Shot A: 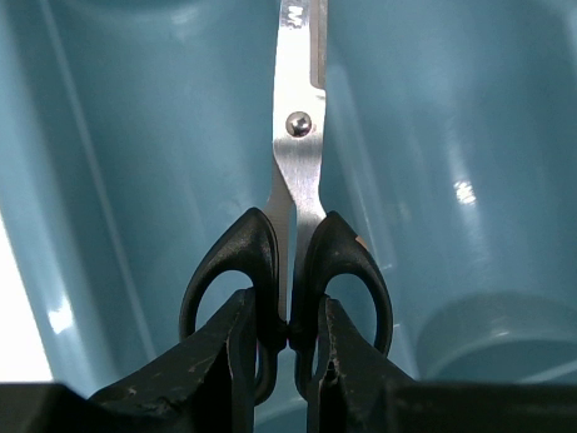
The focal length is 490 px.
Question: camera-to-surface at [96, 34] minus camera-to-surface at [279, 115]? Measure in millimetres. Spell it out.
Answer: One hundred eleven millimetres.

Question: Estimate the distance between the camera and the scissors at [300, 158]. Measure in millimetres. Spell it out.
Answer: One hundred thirty-seven millimetres.

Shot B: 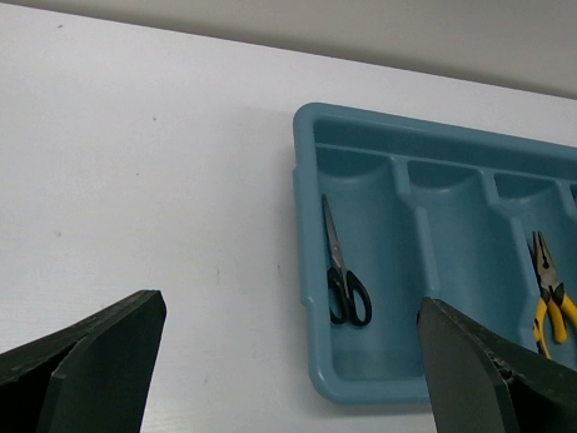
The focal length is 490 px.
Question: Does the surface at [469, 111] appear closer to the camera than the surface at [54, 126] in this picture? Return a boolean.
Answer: False

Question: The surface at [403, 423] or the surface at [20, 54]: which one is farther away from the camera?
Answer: The surface at [20, 54].

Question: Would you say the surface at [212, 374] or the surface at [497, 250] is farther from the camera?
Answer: The surface at [497, 250].

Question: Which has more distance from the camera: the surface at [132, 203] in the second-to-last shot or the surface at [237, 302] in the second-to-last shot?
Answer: The surface at [132, 203] in the second-to-last shot.

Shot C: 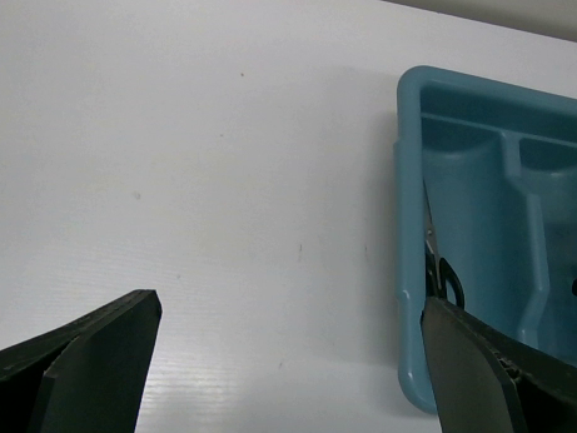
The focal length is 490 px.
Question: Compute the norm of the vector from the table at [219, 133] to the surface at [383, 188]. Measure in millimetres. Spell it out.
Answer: One hundred seventy millimetres.

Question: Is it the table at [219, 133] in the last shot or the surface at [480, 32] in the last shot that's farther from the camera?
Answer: The surface at [480, 32] in the last shot.

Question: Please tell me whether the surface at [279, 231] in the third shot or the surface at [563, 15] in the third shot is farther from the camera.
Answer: The surface at [563, 15] in the third shot.

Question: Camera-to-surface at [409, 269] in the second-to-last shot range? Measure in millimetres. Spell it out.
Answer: Five hundred one millimetres.

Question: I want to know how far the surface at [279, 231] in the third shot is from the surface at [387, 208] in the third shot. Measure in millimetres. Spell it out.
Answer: One hundred twelve millimetres.

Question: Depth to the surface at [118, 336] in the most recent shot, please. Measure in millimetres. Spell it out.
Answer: One hundred eighteen millimetres.

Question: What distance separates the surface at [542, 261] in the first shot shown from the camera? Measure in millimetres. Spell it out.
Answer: Two hundred seventy-four millimetres.

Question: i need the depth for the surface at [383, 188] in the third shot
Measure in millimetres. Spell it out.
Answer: Four hundred ninety-four millimetres.

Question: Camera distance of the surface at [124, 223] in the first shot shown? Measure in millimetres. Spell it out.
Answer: Two hundred thirty-eight millimetres.

